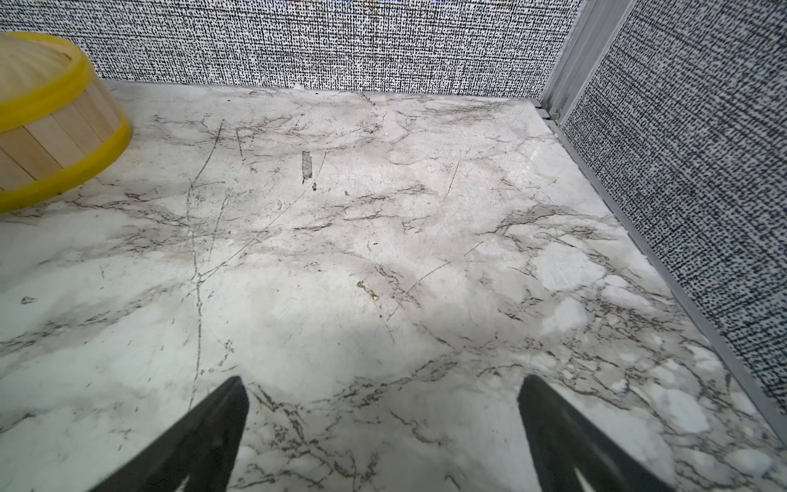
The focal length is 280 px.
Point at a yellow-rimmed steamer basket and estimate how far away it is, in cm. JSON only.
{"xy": [64, 124], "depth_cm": 21.8}
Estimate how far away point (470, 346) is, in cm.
17.6
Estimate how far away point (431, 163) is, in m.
0.29
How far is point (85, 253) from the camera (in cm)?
19.8
